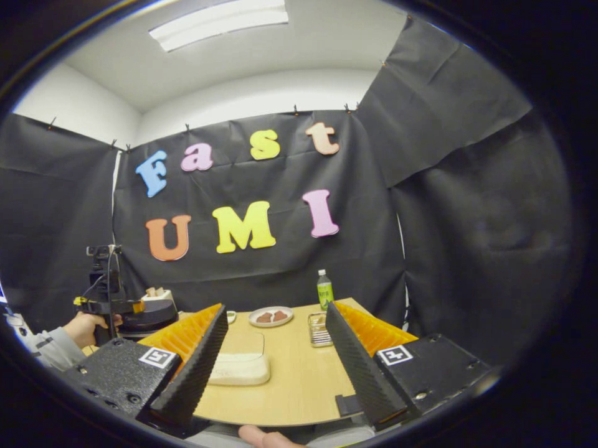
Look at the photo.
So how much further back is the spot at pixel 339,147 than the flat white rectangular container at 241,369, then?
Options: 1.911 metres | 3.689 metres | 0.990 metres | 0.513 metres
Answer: 0.990 metres
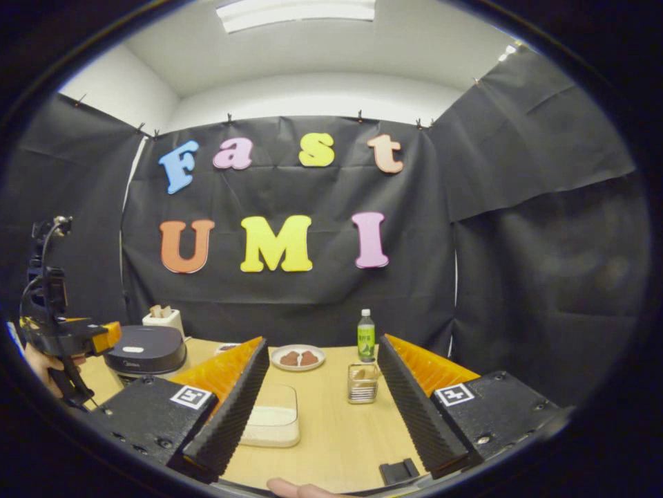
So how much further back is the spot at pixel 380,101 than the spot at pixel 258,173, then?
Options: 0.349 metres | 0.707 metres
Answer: 0.349 metres
